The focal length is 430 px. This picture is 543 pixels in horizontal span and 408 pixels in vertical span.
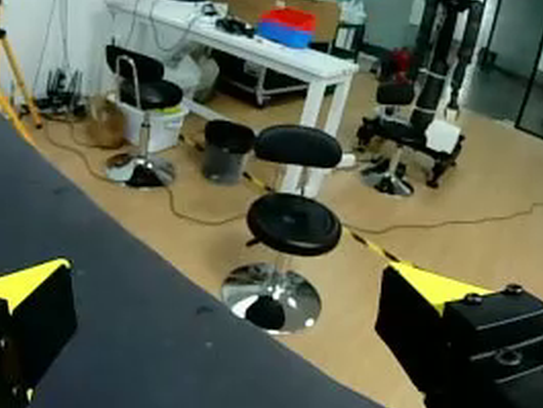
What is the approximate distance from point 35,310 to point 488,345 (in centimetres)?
9.7

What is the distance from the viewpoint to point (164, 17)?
6.394 ft

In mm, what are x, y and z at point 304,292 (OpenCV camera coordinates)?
(123, 327, 1574)

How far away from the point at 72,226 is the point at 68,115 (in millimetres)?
2281

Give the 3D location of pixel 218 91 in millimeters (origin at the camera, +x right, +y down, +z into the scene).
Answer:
(-415, -879, 3278)

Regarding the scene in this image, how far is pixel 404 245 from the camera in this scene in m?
2.036

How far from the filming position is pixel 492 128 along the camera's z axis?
4.178 metres

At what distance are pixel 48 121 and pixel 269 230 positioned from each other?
5.781 ft

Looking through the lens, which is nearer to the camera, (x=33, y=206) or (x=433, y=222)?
(x=33, y=206)

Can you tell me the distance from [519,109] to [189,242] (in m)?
4.167

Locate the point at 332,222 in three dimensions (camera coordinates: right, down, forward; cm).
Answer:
(20.0, 6.3, 140.4)

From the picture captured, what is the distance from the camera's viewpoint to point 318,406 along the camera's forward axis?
348 mm

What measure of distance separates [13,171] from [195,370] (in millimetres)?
412

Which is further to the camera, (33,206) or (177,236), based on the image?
(177,236)

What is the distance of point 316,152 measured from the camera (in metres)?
1.434

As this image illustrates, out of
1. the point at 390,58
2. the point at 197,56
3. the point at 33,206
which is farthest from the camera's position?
the point at 390,58

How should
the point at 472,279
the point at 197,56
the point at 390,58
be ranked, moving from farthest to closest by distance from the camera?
the point at 390,58 → the point at 197,56 → the point at 472,279

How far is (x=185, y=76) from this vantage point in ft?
8.609

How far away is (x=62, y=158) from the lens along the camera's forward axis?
2.020 metres

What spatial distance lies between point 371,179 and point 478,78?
2.820 metres

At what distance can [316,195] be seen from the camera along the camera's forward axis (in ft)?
7.511

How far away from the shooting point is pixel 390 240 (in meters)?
2.043

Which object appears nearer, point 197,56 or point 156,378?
point 156,378
